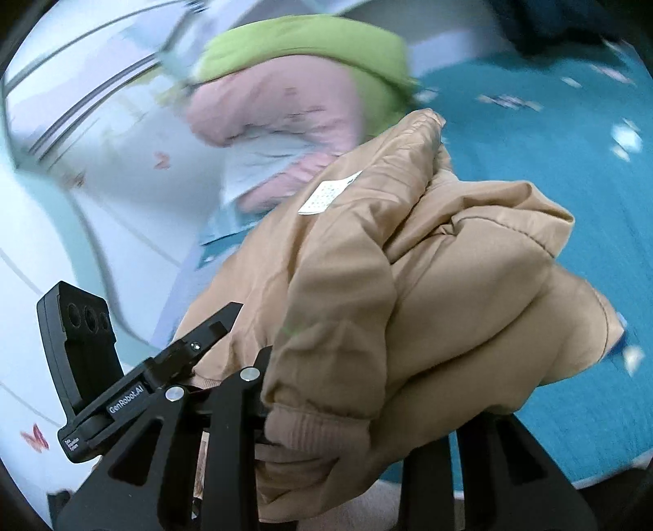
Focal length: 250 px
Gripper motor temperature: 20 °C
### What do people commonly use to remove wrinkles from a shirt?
An iron

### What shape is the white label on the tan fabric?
Roughly rectangular

### What distance separates the spot at <310, 425> from the camera in inches?
2.3in

### Identify the one closer to the camera: the jacket at <429, 294> or the surface at <127, 311>.
the jacket at <429, 294>

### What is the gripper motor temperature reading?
20 °C

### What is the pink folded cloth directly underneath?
A green folded cloth

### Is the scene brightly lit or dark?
Brightly lit

